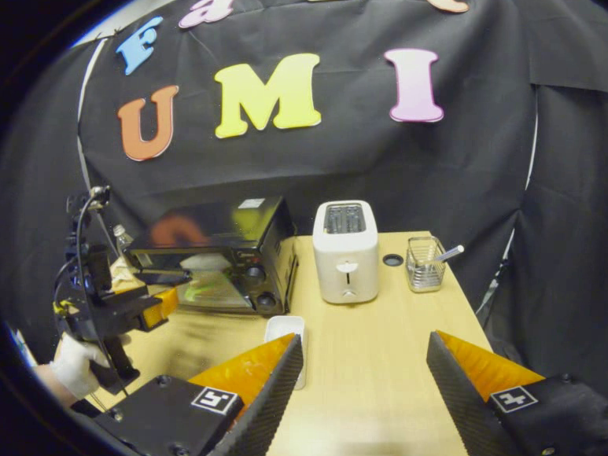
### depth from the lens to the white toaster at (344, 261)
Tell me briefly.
Close to 17.1 in.

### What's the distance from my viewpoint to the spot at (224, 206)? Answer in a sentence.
That's 23.2 in.

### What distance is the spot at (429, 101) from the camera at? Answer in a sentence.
I'd say 23.9 in.

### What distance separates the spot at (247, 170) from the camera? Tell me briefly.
Approximately 32.5 in.

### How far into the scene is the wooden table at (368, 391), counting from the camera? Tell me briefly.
Roughly 11.6 in from the viewpoint.

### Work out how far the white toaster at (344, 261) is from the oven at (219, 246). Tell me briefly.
Around 8.6 in, point to point.

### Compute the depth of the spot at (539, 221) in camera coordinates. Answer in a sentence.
The camera is 21.8 in from the spot at (539, 221).

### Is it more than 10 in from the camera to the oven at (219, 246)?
yes

